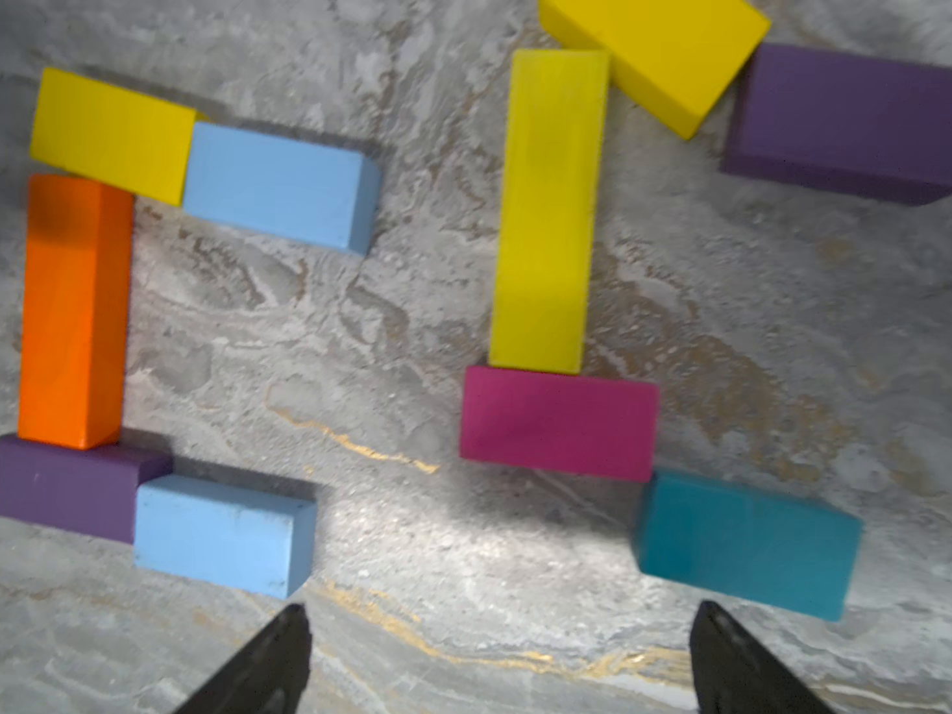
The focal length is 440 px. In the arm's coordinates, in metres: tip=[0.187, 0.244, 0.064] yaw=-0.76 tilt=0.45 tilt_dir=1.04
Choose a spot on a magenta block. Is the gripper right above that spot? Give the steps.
Magenta block: pixel (559, 420)
Spot straight below the gripper: (526, 530)
Offset right in the picture ≈ 0.012 m
Offset up in the picture ≈ 0.039 m
Picture right, in the arm's axes = (cos(yaw), sin(yaw)) = (cos(-0.76), sin(-0.76)) = (0.725, -0.689)
Picture up, in the arm's axes = (-sin(yaw), cos(yaw)) = (0.689, 0.725)
Move = offset right × picture right + offset up × picture up = 0.012 × (0.725, -0.689) + 0.039 × (0.689, 0.725) = (0.036, 0.020) m
Goal = tip + move = (0.187, 0.244) + (0.036, 0.020) = (0.223, 0.264) m
Distance to move = √(0.036² + 0.020²) = 0.041 m
Lined up (within 0.02 m)? 0.041 ≥ 0.02, so no
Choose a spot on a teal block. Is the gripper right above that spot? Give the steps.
Teal block: pixel (747, 542)
Spot straight below the gripper: (526, 530)
Offset right in the picture ≈ 0.068 m
Offset up in the picture ≈ 0.005 m, after correcting for the viewing angle (in raw pixels, the point is below the landing spot)
Picture right, in the arm's axes = (cos(yaw), sin(yaw)) = (cos(-0.76), sin(-0.76)) = (0.725, -0.689)
Picture up, in the arm's axes = (-sin(yaw), cos(yaw)) = (0.689, 0.725)
Move = offset right × picture right + offset up × picture up = 0.068 × (0.725, -0.689) + 0.005 × (0.689, 0.725) = (0.053, -0.043) m
Goal = tip + move = (0.187, 0.244) + (0.053, -0.043) = (0.240, 0.201) m
Distance to move = √(0.053² + (-0.043)²) = 0.068 m
Lined up (within 0.02 m)? 0.068 ≥ 0.02, so no
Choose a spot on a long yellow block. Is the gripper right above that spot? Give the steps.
Long yellow block: pixel (546, 209)
Spot straight below the gripper: (526, 530)
Offset right in the picture ≈ 0.007 m
Offset up in the picture ≈ 0.098 m
Picture right, in the arm's axes = (cos(yaw), sin(yaw)) = (cos(-0.76), sin(-0.76)) = (0.725, -0.689)
Picture up, in the arm's axes = (-sin(yaw), cos(yaw)) = (0.689, 0.725)
Move = offset right × picture right + offset up × picture up = 0.007 × (0.725, -0.689) + 0.098 × (0.689, 0.725) = (0.073, 0.066) m
Goal = tip + move = (0.187, 0.244) + (0.073, 0.066) = (0.260, 0.310) m
Distance to move = √(0.073² + 0.066²) = 0.098 m
Lined up (within 0.02 m)? 0.098 ≥ 0.02, so no
